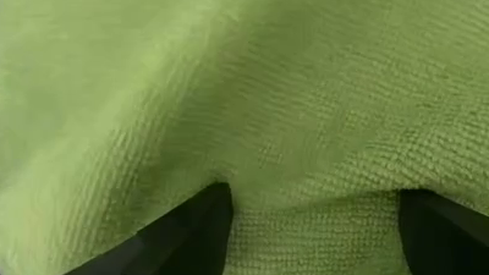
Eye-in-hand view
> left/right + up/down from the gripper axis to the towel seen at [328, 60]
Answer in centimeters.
0.2 right, then 3.9 up
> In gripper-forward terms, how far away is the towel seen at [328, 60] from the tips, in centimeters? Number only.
0.6
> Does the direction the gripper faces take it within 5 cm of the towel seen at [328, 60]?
yes
